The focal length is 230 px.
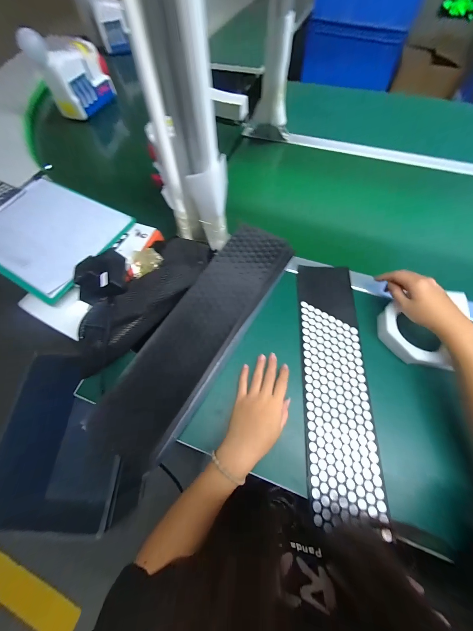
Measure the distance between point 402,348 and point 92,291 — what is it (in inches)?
19.66

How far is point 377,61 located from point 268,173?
146.9 cm

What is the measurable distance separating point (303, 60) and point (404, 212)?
1239mm

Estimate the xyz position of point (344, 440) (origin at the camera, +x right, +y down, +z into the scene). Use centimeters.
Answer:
(15.7, 18.1, 33.2)

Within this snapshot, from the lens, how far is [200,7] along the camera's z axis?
21.6cm

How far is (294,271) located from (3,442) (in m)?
1.022

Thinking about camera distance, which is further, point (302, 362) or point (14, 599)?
point (14, 599)

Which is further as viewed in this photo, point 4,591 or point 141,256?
point 4,591

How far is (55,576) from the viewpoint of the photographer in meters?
0.521

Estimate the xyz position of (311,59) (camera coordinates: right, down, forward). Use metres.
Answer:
(0.483, -1.656, 1.483)

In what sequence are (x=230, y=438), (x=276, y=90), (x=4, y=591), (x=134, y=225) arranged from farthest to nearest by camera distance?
(x=4, y=591) > (x=276, y=90) > (x=134, y=225) > (x=230, y=438)

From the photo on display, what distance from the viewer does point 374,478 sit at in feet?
1.019

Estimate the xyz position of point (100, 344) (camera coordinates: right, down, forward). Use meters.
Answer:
(-0.207, 0.045, 0.349)

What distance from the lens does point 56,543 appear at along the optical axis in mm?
537

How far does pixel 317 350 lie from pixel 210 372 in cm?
18.5

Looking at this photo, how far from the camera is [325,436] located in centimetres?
33.5

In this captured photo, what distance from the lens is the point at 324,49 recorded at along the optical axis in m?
1.437

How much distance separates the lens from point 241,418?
1.028 feet

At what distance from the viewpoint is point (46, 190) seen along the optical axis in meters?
0.540

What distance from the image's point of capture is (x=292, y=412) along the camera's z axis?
0.347 meters

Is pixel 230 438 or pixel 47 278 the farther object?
pixel 47 278

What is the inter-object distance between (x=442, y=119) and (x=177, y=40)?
4.046 feet

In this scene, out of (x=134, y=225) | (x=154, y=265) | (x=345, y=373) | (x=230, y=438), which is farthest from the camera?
(x=134, y=225)
